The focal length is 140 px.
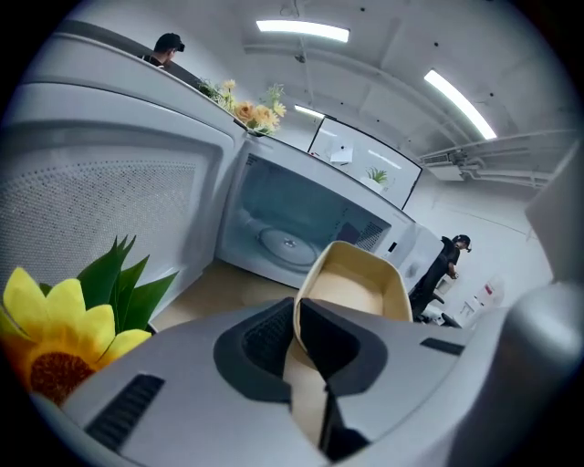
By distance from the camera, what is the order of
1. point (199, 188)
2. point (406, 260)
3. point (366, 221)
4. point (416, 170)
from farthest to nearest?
1. point (416, 170)
2. point (366, 221)
3. point (406, 260)
4. point (199, 188)

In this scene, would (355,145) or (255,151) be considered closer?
(255,151)

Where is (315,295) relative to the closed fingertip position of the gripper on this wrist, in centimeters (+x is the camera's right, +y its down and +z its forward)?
(1.8, 2.2, 4.5)

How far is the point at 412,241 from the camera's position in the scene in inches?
8.34

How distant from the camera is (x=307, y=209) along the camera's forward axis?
0.481 m

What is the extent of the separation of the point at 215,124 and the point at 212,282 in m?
0.239

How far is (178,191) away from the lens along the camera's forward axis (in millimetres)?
113

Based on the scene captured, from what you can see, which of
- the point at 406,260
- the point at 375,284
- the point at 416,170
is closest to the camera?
the point at 375,284

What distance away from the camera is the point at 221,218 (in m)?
0.218

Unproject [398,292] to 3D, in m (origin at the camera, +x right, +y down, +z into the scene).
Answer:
(0.132, 0.075, 0.141)

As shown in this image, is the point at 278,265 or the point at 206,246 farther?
the point at 278,265

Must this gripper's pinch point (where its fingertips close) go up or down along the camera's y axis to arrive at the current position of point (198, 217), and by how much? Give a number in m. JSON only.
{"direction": "up", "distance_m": 0.074}

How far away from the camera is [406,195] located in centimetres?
121.0

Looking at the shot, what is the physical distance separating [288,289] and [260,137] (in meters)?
0.290

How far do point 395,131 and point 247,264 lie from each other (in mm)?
4749

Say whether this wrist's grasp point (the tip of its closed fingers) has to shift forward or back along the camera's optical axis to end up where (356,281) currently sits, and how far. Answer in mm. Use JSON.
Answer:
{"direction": "forward", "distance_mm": 75}

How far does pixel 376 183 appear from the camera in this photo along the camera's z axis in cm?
32.6

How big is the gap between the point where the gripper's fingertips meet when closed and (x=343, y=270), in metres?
0.112

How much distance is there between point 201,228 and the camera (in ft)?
0.576

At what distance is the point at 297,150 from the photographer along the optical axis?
7.16 inches

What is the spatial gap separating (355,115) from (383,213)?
449.6 centimetres

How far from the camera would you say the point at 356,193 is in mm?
204

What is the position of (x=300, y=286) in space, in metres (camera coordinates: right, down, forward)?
(0.015, 0.115, 0.280)

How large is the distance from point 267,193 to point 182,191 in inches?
13.43

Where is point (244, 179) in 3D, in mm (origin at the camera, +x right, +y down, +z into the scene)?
(-81, -89, 213)

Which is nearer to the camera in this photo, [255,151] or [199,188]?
[199,188]

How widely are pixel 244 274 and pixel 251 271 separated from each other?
0.023 m
